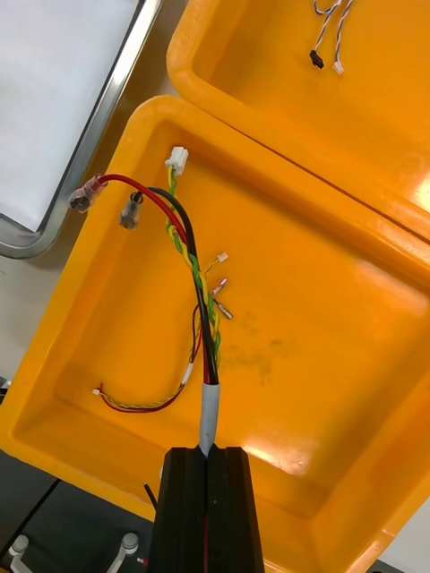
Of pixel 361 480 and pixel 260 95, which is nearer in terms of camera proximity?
pixel 260 95

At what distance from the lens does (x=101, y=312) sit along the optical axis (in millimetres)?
324

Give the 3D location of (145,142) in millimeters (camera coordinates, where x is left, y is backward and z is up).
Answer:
(40, -227, 92)

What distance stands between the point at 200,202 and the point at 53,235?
0.400 ft

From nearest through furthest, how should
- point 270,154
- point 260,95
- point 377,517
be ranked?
point 270,154
point 260,95
point 377,517

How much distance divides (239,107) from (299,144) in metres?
0.04

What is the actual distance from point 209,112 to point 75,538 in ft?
5.28

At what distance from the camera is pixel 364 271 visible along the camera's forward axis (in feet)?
1.01

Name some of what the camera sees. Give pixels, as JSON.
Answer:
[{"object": "thick cable", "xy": [192, 269]}]

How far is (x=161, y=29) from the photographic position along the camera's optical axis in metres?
0.27

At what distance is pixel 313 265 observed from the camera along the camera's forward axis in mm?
308

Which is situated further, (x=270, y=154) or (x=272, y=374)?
(x=272, y=374)

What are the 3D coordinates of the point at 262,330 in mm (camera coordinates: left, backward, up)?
(-51, -324, -41)

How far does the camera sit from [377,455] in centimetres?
33.8

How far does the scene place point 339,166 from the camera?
0.746 feet

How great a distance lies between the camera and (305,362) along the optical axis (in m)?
0.33

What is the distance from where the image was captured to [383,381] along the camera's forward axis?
1.092 ft

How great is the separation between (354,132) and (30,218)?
27.9 cm
